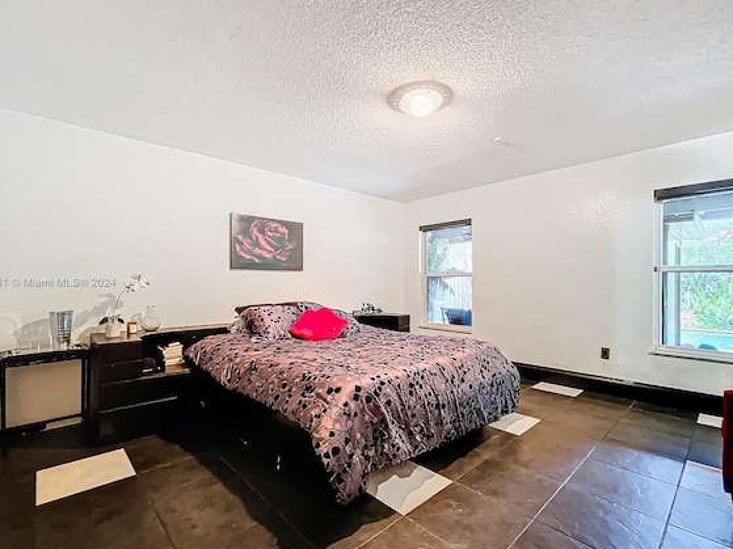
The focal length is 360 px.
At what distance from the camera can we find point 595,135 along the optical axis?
3.02 meters

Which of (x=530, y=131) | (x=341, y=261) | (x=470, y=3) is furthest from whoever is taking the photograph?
(x=341, y=261)

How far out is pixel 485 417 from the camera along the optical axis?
246 centimetres

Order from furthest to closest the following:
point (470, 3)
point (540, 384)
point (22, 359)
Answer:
point (540, 384) > point (22, 359) > point (470, 3)

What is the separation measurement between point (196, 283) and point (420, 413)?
2539 mm

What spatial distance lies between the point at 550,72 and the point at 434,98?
68cm

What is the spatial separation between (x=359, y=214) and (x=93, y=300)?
3149mm

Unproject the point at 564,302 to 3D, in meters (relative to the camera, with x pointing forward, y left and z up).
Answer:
(3.87, -2.16, -0.30)

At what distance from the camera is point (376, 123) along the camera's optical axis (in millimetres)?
2825

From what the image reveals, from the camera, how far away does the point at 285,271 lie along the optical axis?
4.11 meters

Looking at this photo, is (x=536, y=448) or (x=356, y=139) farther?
(x=356, y=139)

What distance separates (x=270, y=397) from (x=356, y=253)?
3092mm

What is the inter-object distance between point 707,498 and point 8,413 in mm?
4413

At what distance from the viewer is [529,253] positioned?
4155mm

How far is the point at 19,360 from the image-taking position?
7.75 ft

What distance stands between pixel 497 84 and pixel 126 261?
3.18m

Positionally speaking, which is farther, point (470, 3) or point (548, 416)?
point (548, 416)

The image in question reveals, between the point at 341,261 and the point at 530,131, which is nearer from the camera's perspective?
the point at 530,131

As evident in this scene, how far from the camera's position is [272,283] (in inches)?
158

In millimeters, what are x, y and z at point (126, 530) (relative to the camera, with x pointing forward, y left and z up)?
(1600, 1096, -1169)

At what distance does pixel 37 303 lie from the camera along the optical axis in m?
2.67

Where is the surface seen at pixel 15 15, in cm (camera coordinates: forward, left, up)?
(171, 165, 122)

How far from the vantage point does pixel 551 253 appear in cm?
398
